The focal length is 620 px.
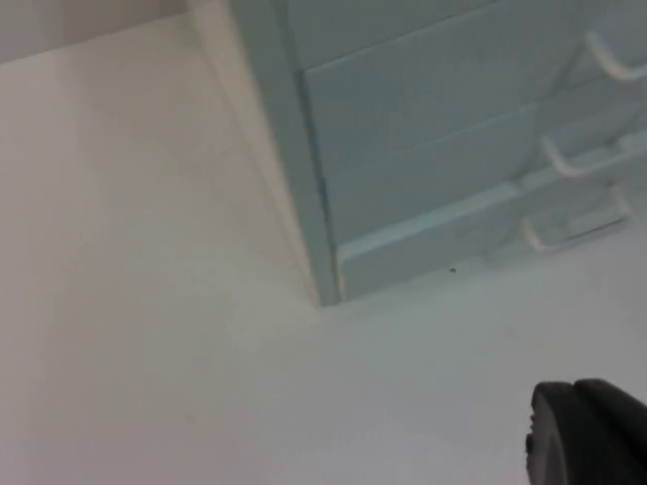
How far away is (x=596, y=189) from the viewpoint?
41.7cm

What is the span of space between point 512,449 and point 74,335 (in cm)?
31.1

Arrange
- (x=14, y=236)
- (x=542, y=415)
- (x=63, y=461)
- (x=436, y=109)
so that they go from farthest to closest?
1. (x=14, y=236)
2. (x=63, y=461)
3. (x=436, y=109)
4. (x=542, y=415)

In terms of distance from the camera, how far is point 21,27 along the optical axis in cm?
53.3

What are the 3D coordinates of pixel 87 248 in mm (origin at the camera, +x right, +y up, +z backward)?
(-180, -4, -481)

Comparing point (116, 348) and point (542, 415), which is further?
point (116, 348)

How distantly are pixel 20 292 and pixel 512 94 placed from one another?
37.4 centimetres

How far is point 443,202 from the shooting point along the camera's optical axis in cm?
36.1

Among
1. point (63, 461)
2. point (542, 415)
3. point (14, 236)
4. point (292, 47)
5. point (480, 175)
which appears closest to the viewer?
point (542, 415)

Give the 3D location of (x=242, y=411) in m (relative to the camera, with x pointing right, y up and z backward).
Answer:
(-0.054, -0.114, -0.421)

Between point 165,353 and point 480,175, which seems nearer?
point 480,175

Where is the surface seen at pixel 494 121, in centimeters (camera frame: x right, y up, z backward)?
(8.2, 5.8, -30.2)

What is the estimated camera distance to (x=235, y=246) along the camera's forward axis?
475 mm

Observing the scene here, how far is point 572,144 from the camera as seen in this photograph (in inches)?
13.99

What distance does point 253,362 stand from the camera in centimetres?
43.5

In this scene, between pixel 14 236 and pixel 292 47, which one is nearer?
pixel 292 47

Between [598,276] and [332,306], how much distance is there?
7.46 inches

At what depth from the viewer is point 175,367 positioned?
0.437m

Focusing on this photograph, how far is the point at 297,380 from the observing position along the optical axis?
1.405ft

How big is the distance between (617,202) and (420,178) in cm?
21.2

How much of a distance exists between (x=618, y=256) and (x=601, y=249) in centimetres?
1.3

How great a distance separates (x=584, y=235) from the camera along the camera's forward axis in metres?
0.460

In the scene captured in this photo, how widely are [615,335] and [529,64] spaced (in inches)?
9.32
